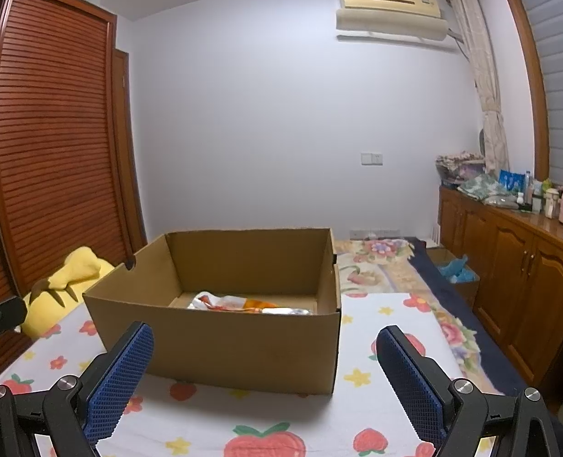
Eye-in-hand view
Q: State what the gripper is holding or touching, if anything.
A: The gripper is open and isn't holding anything.
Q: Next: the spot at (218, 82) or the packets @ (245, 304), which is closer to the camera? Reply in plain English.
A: The packets @ (245, 304) sits closer.
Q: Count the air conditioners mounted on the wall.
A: One
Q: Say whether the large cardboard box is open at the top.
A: Yes, it's open.
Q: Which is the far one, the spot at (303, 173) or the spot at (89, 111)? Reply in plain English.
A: It would be the spot at (303, 173).
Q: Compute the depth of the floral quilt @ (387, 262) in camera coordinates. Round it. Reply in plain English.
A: It's 4 feet away.
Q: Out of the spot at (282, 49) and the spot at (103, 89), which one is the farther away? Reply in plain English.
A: The spot at (282, 49) sits farther back.
